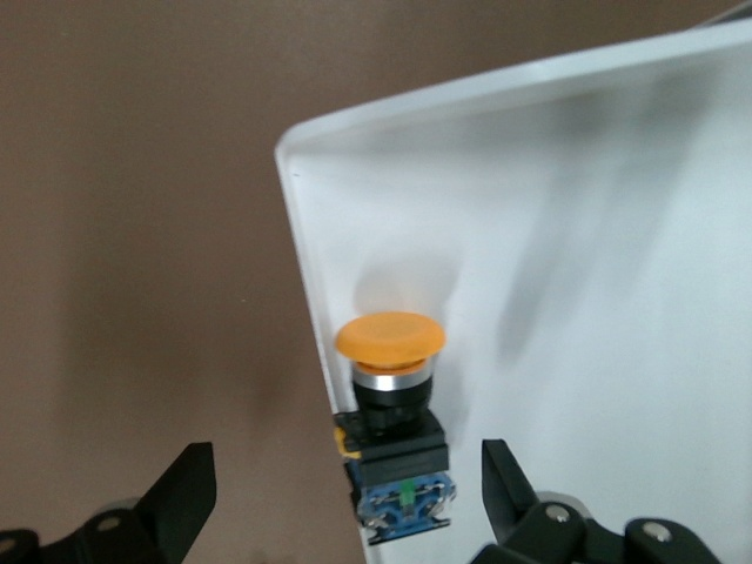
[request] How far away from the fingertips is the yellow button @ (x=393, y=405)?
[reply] Something like 2.4 centimetres.
